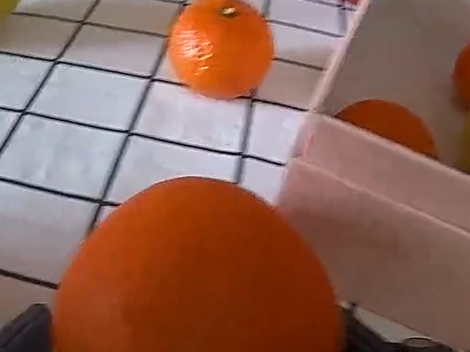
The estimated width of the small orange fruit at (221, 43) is 4 cm.
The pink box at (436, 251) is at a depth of 15 cm.
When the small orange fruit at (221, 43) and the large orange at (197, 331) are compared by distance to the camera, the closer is the large orange.
